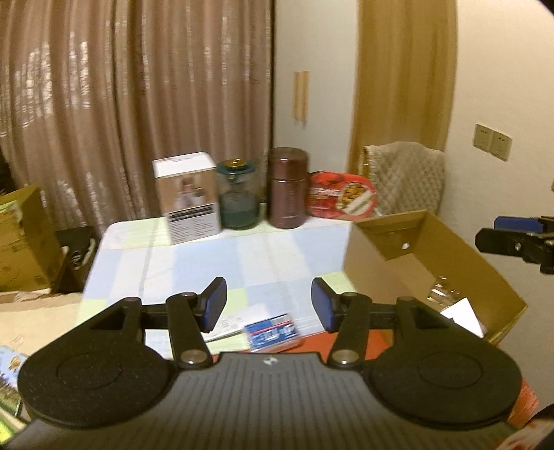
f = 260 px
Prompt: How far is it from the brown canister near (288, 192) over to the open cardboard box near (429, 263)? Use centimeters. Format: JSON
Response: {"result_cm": 39.1}

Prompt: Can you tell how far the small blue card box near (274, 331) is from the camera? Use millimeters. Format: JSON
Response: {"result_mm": 383}

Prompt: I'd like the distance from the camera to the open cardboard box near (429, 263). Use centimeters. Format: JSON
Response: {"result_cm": 52.5}

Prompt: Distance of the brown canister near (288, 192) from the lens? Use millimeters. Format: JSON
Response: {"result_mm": 634}

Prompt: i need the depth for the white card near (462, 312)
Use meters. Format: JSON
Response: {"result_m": 0.338}

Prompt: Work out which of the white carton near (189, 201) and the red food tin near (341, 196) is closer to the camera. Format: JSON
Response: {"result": "white carton"}

